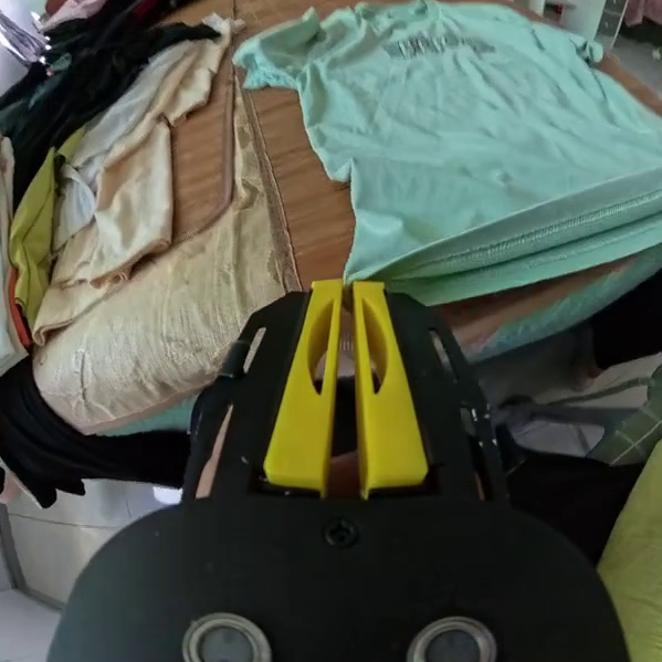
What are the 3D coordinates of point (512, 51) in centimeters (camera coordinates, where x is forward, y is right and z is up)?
(32.7, 30.5, 45.6)

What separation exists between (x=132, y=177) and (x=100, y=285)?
0.566ft

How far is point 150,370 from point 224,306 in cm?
8.3

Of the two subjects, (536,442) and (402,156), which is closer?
(402,156)

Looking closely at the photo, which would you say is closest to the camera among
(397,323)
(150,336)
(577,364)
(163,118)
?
(397,323)

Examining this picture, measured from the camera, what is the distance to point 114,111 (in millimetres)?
332

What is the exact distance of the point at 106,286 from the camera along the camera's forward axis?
0.26 m

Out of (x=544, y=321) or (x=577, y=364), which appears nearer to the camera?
(x=544, y=321)

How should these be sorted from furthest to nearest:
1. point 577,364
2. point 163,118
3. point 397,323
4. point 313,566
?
point 577,364, point 163,118, point 397,323, point 313,566

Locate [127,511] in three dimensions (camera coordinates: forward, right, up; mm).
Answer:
(744, -605, -558)

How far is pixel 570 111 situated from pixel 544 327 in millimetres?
301

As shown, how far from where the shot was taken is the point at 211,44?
435 millimetres

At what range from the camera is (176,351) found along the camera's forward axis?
0.22 meters

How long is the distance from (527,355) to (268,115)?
798mm

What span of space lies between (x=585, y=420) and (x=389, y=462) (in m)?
0.47

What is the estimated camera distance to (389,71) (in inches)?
13.33

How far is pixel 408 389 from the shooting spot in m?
0.08

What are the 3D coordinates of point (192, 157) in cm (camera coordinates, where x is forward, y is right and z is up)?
(33.6, -18.0, 21.5)

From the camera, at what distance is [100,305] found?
10.12 inches

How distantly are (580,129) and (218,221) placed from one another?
0.43m

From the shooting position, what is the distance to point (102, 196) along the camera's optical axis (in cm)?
30.6

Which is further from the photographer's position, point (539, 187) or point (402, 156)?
point (402, 156)

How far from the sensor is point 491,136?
26.4cm
